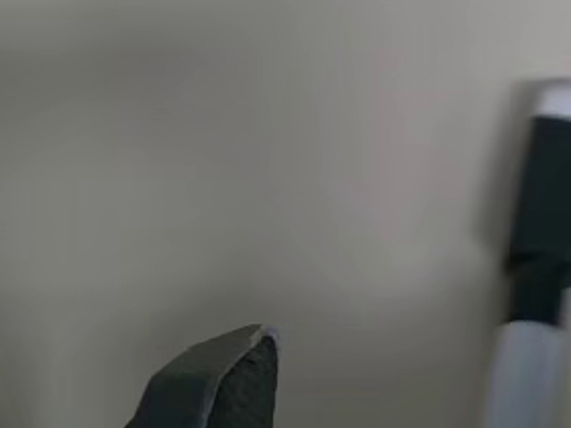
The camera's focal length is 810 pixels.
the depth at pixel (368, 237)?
13.3 cm
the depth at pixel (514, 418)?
11.1 cm
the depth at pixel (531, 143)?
12.7 cm
